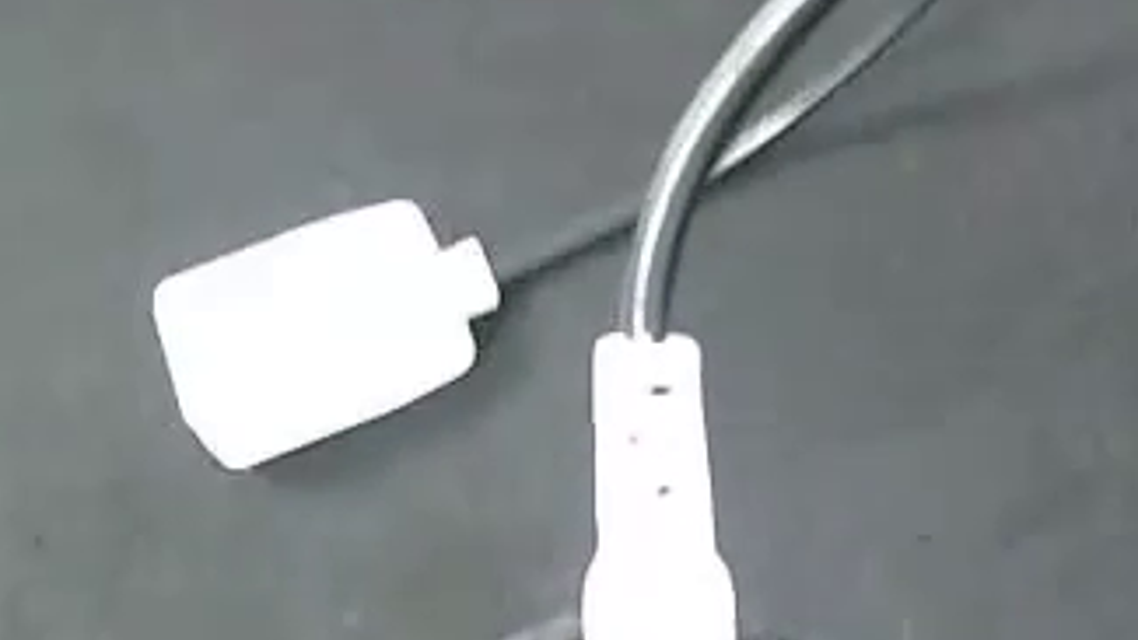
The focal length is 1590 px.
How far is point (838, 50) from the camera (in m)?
0.289
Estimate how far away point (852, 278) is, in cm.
27.2
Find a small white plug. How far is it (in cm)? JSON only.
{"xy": [330, 323], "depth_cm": 27.0}
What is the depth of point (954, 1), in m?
0.288
